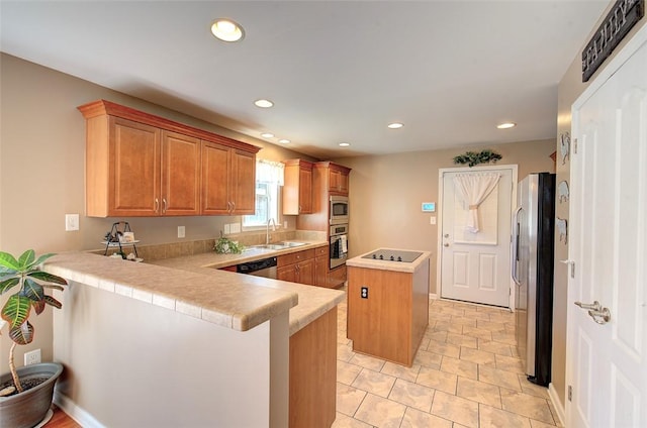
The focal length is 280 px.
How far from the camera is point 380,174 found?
4.94 metres

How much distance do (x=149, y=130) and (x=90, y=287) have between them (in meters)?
1.33

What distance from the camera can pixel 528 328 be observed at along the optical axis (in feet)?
7.55

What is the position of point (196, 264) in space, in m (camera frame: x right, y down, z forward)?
(-1.16, 0.47, 2.53)

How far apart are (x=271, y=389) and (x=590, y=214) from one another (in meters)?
1.73

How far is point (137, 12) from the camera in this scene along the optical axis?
1.38 m

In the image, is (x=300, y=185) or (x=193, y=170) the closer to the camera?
(x=193, y=170)

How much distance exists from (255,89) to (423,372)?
2814 mm

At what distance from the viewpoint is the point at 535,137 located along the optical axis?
373 centimetres

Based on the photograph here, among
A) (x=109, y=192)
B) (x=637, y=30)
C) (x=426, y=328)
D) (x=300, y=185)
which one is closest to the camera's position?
(x=637, y=30)

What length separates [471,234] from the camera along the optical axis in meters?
4.29

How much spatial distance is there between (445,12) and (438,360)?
107 inches

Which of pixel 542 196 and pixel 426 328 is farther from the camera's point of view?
pixel 426 328

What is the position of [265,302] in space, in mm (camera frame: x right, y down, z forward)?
(-200, 304, 948)

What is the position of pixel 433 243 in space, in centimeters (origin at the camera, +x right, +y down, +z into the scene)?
(182, 49, 456)

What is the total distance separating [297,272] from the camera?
372cm

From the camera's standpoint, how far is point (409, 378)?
2.33 metres

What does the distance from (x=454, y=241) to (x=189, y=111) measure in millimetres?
4098

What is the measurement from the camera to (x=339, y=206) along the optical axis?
487cm

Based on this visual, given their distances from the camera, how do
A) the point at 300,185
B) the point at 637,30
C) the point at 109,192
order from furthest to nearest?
the point at 300,185, the point at 109,192, the point at 637,30

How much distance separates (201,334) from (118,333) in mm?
707

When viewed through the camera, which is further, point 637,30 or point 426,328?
point 426,328

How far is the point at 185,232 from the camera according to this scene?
9.80ft
